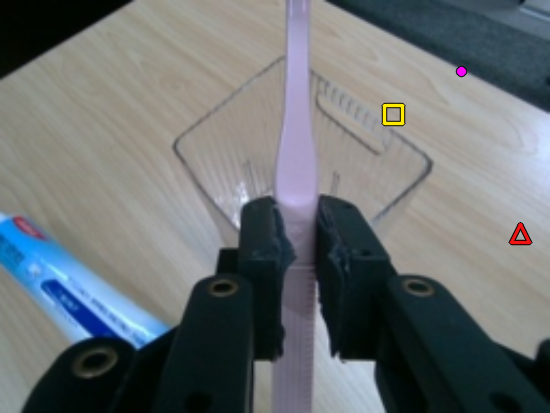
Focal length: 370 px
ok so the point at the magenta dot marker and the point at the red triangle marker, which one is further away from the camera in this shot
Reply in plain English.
That's the point at the magenta dot marker.
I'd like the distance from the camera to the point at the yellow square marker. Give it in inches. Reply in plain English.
It's roughly 13.5 in from the lens.
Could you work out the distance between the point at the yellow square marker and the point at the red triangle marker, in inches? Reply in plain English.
Roughly 5.6 in in a straight line.
